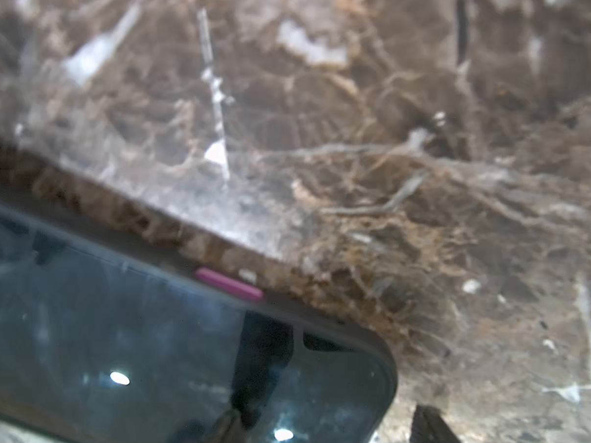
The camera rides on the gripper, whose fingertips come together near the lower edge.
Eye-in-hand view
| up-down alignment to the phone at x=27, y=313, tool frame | 3.1 cm up. |
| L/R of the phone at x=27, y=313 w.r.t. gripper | Left. |
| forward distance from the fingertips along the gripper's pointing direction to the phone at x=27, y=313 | 1.0 cm. |
